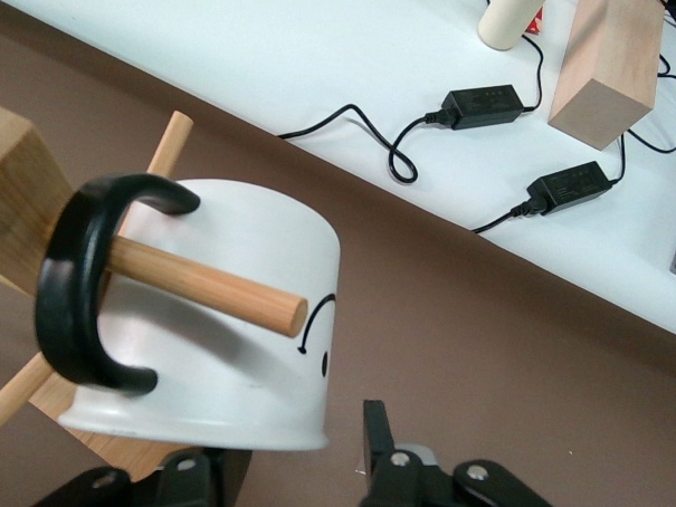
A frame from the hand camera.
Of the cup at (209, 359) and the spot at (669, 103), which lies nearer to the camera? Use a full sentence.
Weighing the cup at (209, 359) against the spot at (669, 103) for camera distance, the nearer is the cup at (209, 359).
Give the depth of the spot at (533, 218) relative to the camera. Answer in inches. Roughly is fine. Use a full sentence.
From the viewpoint of this photo, the spot at (533, 218) is 23 inches away.
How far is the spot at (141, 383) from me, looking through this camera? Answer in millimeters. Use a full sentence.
The camera is separated from the spot at (141, 383) by 109 millimeters.
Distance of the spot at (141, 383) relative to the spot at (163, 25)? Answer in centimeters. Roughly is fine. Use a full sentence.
The spot at (163, 25) and the spot at (141, 383) are 58 centimeters apart.
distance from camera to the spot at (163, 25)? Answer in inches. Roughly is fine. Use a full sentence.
From the lens, the spot at (163, 25) is about 22 inches away.
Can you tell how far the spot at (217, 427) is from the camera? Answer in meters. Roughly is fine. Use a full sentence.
The distance from the camera to the spot at (217, 427) is 0.12 meters.
